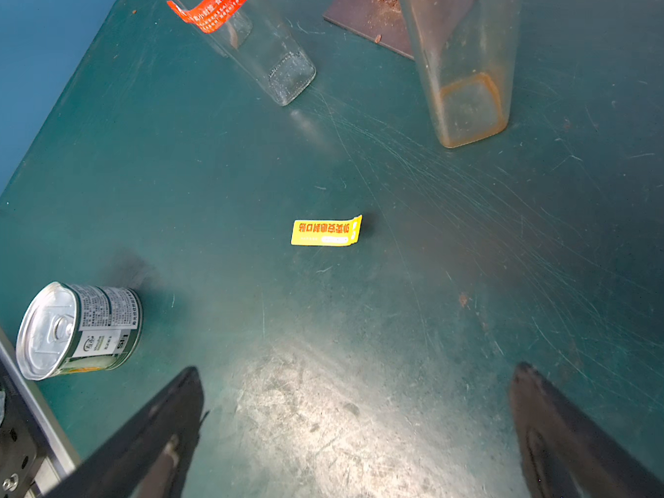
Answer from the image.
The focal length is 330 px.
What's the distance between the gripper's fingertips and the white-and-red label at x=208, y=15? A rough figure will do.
27 centimeters
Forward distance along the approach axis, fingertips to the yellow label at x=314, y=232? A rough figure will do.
19 centimeters
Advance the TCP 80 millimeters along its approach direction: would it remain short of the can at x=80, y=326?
yes
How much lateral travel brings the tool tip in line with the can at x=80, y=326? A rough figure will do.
24 centimeters left
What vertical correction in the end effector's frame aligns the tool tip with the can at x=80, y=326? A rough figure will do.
13 centimeters down
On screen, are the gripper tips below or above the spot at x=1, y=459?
above
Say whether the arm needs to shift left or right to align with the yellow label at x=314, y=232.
left
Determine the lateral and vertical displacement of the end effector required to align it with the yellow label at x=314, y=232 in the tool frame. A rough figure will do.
3 centimeters left and 7 centimeters down
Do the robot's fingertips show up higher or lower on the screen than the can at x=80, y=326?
lower
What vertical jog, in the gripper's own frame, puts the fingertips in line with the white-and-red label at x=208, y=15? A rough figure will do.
9 centimeters up
